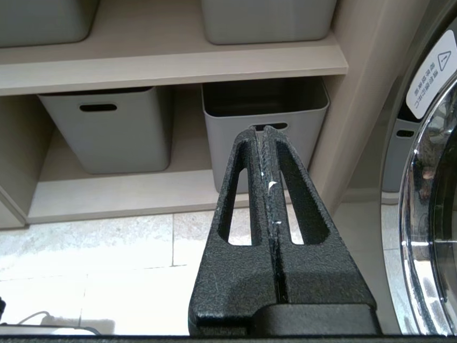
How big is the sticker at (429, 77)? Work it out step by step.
Actual span ≈ 8.1 cm
Opposite edges: (409, 107), (455, 43)
Span in pixels = sqrt((455 - 409)^2 + (107 - 43)^2) = 79 px
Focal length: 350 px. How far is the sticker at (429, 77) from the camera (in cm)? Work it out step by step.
Distance from the camera = focal length * actual span / span in pixels = 350 * 8.1 / 79 = 35.9 cm
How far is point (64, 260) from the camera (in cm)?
82.2
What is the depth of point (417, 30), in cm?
42.1
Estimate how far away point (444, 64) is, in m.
0.334
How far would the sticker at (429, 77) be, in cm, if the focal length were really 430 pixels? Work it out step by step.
Distance from the camera = focal length * actual span / span in pixels = 430 * 8.1 / 79 = 44.1 cm
